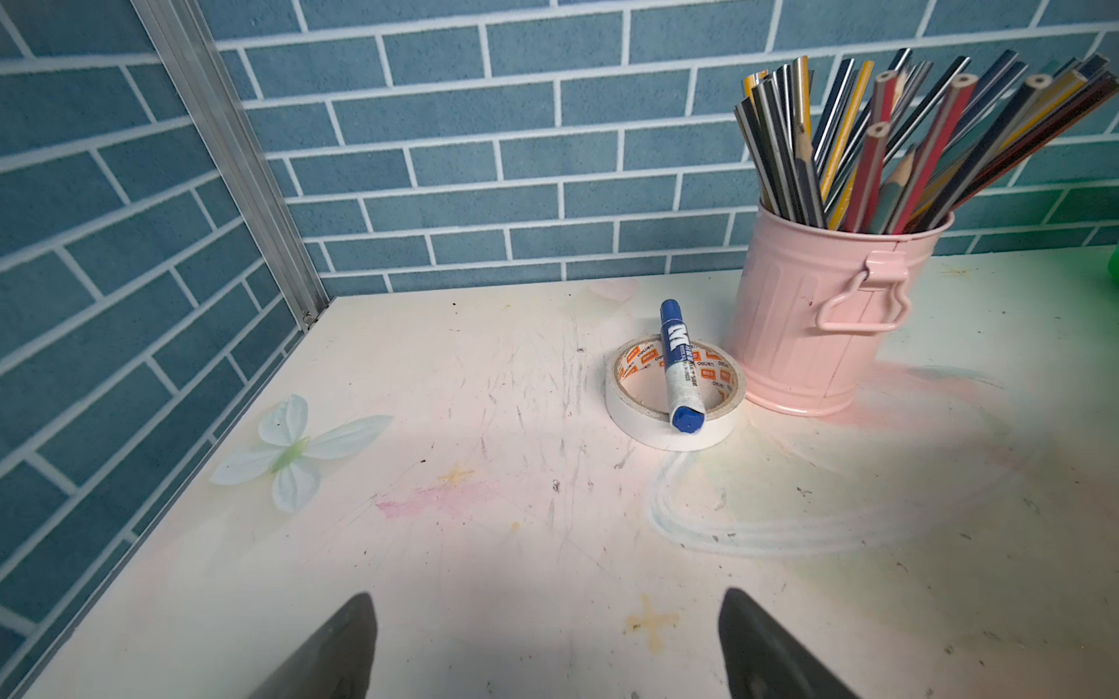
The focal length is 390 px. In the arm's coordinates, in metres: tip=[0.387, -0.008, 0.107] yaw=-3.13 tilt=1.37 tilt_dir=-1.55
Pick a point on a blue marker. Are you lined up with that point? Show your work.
Blue marker: at (678, 369)
Where the gripper would land if it went straight down: below the image
Offset right in the image ≈ 0.085 m
Offset up in the image ≈ 0.155 m
Image right, in the arm's axes = (cos(yaw), sin(yaw)) = (cos(-3.13), sin(-3.13)) = (-1.000, -0.012)
Image up, in the arm's axes = (-sin(yaw), cos(yaw)) = (0.012, -1.000)
Move = offset right × image right + offset up × image up = 0.085 × (-1.000, -0.012) + 0.155 × (0.012, -1.000) = (-0.083, -0.156) m
Target = tip + move = (0.387, -0.008) + (-0.083, -0.156) = (0.304, -0.164) m
Distance to move = √((-0.083)² + (-0.156)²) = 0.177 m
Lined up (within 0.02 m)? 0.177 ≥ 0.02, so no
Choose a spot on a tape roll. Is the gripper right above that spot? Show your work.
Tape roll: at (636, 411)
Where the gripper would land if it went straight down: below the image
Offset right in the image ≈ 0.059 m
Offset up in the image ≈ 0.146 m
Image right, in the arm's axes = (cos(yaw), sin(yaw)) = (cos(-3.13), sin(-3.13)) = (-1.000, -0.012)
Image up, in the arm's axes = (-sin(yaw), cos(yaw)) = (0.012, -1.000)
Move = offset right × image right + offset up × image up = 0.059 × (-1.000, -0.012) + 0.146 × (0.012, -1.000) = (-0.057, -0.147) m
Target = tip + move = (0.387, -0.008) + (-0.057, -0.147) = (0.330, -0.155) m
Distance to move = √((-0.057)² + (-0.147)²) = 0.158 m
Lined up (within 0.02 m)? 0.158 ≥ 0.02, so no
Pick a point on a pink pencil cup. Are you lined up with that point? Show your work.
Pink pencil cup: at (812, 327)
Where the gripper would land if it went straight down: below the image
Offset right in the image ≈ 0.158 m
Offset up in the image ≈ 0.154 m
Image right, in the arm's axes = (cos(yaw), sin(yaw)) = (cos(-3.13), sin(-3.13)) = (-1.000, -0.012)
Image up, in the arm's axes = (-sin(yaw), cos(yaw)) = (0.012, -1.000)
Move = offset right × image right + offset up × image up = 0.158 × (-1.000, -0.012) + 0.154 × (0.012, -1.000) = (-0.156, -0.156) m
Target = tip + move = (0.387, -0.008) + (-0.156, -0.156) = (0.231, -0.164) m
Distance to move = √((-0.156)² + (-0.156)²) = 0.221 m
Lined up (within 0.02 m)? 0.221 ≥ 0.02, so no
